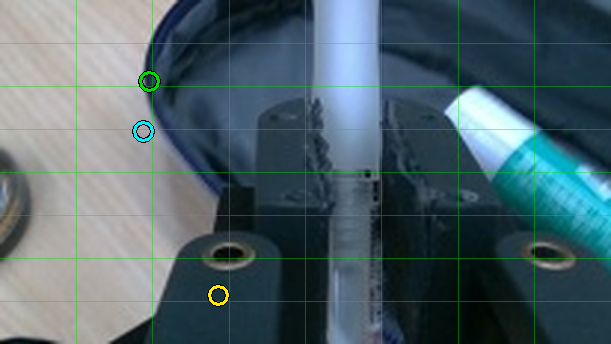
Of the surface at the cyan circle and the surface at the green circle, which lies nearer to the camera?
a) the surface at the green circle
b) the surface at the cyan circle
a
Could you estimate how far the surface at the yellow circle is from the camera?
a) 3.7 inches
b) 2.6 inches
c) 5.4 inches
b
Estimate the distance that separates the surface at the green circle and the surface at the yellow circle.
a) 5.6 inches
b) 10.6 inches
a
